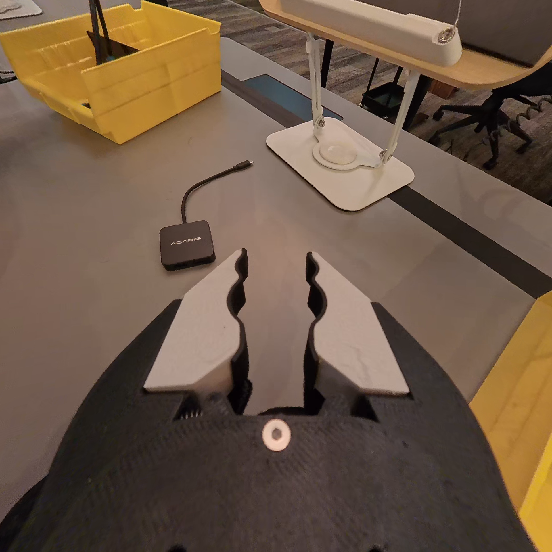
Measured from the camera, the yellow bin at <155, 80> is 38 cm away.
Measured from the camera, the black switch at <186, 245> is 28 cm away.
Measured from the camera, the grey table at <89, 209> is 32 cm away.
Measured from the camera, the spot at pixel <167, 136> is 42 cm away.
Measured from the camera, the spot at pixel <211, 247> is 28 cm away.
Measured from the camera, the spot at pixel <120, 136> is 39 cm away.
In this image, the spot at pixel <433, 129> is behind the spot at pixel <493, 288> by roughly 150 cm.
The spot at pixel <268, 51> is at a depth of 243 cm.
